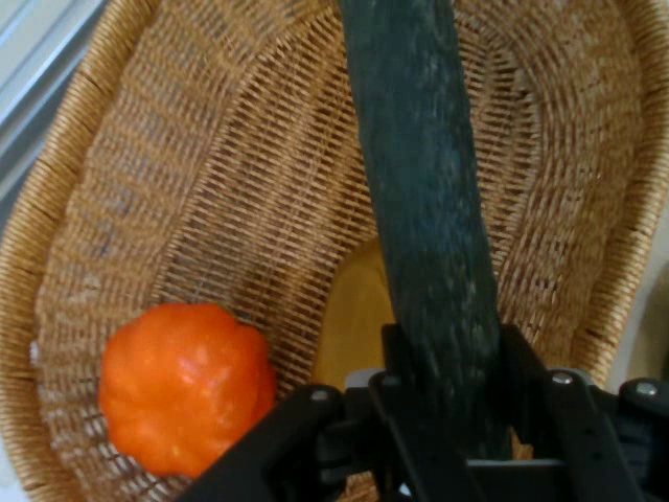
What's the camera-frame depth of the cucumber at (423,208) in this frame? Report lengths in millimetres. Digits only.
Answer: 158
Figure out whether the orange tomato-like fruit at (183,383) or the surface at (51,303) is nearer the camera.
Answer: orange tomato-like fruit at (183,383)
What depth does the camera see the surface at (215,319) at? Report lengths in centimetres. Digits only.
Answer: 28.6
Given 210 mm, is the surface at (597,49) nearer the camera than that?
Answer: nope
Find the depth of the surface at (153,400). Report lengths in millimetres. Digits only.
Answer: 274
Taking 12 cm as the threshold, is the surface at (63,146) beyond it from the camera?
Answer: yep
